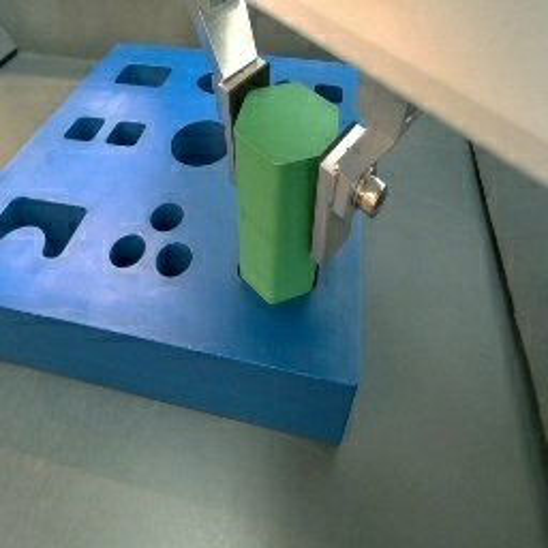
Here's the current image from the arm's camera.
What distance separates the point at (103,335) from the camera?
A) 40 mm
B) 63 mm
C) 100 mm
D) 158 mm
D

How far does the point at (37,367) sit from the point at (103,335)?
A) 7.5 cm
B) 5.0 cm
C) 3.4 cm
A

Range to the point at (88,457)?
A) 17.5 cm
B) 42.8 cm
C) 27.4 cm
A

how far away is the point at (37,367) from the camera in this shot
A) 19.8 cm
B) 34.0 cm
A

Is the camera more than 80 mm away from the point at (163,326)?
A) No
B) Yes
B

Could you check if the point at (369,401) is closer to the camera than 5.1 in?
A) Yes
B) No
B

